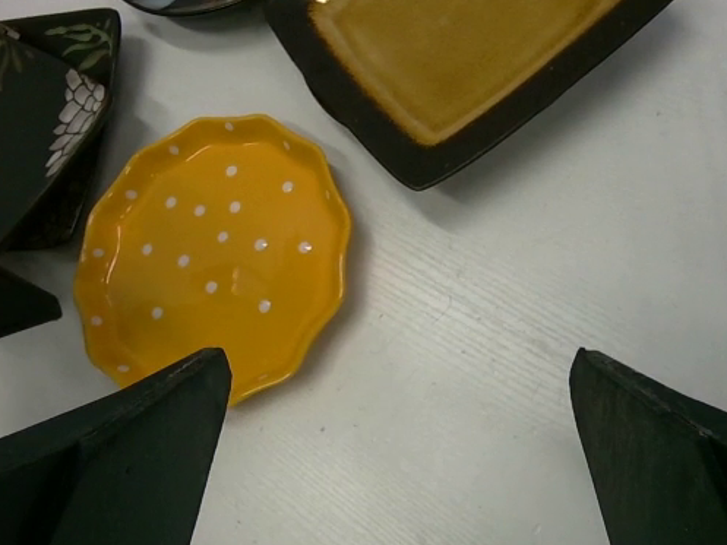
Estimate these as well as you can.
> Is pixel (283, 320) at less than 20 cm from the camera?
No
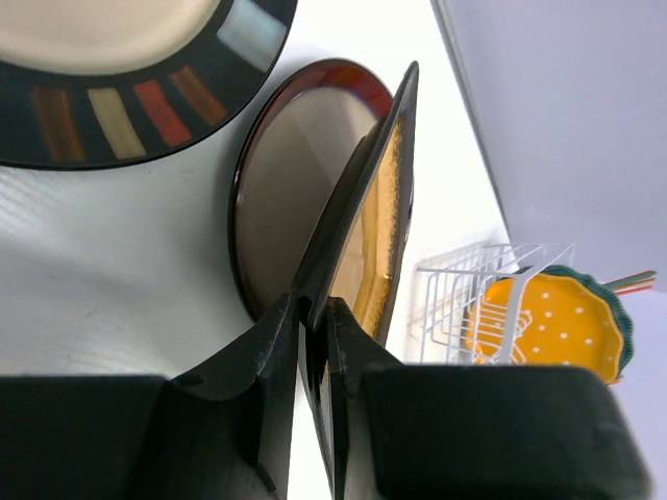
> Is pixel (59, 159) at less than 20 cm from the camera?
Yes
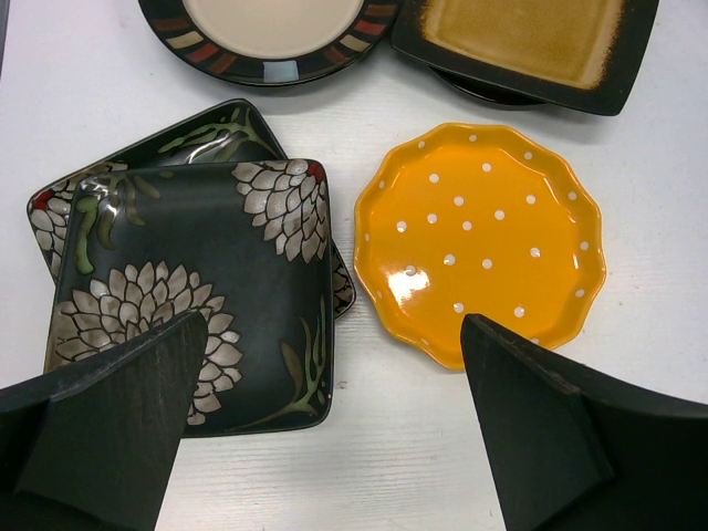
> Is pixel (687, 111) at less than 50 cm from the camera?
Yes
